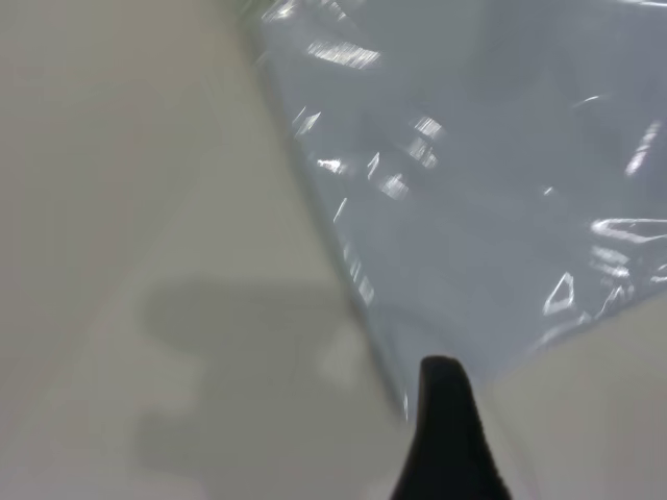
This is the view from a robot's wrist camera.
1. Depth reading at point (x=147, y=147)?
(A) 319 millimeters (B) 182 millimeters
A
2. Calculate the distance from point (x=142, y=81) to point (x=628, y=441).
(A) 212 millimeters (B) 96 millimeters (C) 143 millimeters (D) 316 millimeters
D
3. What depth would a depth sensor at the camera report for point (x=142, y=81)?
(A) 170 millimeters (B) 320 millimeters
B
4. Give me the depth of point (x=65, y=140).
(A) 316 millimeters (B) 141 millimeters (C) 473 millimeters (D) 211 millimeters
A
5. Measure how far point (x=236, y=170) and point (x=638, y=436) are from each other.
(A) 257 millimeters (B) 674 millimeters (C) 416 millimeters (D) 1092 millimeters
A
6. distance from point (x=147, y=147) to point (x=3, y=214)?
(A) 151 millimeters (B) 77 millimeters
B
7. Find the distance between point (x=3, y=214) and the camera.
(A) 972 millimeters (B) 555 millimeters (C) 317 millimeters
C
